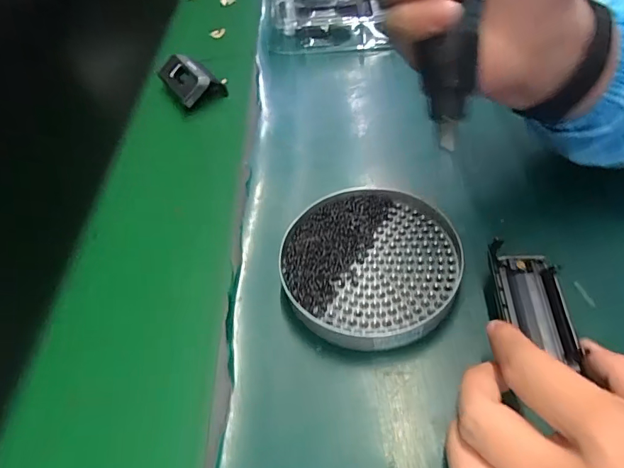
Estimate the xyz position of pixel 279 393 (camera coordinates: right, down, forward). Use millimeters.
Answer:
(-19, 92, 257)

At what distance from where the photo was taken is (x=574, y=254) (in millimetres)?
319

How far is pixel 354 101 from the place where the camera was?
42.7 cm

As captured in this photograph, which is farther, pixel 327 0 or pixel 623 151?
pixel 327 0

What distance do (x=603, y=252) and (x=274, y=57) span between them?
0.368 meters

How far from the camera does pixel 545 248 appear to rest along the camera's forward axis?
0.323 m

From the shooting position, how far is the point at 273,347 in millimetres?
273

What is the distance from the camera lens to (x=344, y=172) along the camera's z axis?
1.225ft

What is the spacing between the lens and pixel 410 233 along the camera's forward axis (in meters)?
0.298

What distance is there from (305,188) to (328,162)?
43mm

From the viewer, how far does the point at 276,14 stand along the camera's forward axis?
1.577ft

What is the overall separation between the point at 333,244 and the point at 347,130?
15.6 centimetres

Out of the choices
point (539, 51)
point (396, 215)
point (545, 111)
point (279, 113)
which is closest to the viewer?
point (539, 51)

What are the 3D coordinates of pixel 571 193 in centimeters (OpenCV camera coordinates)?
(19.5, -3.0, 31.9)

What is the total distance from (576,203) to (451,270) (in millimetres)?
127

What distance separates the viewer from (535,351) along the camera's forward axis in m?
0.188

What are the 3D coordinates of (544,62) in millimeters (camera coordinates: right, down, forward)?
(126, -93, 231)

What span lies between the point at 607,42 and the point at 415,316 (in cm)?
19.0

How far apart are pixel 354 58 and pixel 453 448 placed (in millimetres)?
399

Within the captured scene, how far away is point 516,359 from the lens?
0.622 ft

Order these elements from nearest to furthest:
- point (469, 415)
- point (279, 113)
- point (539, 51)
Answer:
point (469, 415) → point (539, 51) → point (279, 113)

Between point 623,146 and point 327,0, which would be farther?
point 327,0

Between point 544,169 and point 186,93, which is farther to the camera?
point 186,93
